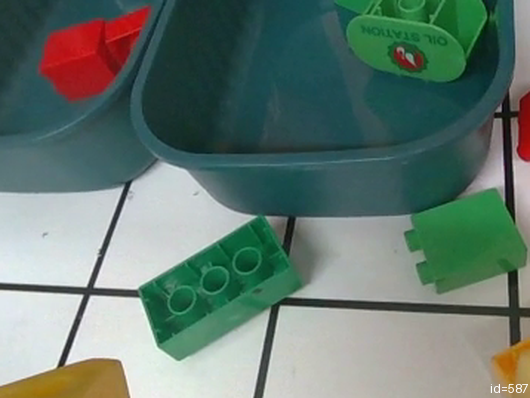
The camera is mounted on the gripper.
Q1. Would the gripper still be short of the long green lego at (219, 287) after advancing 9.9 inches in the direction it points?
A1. no

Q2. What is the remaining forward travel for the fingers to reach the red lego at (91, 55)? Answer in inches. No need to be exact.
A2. 11 inches

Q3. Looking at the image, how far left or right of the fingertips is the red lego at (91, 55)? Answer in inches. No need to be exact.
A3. left 5 inches

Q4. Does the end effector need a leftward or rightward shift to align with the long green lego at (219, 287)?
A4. left

